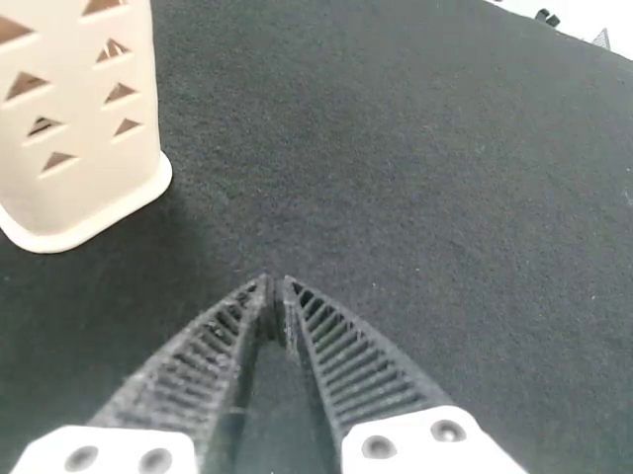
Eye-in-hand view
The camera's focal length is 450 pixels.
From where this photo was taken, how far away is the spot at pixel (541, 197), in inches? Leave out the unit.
10.3
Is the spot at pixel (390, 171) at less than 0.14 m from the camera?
no
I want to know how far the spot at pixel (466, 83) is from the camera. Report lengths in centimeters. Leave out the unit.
30.7
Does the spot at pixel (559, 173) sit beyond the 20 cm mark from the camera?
yes
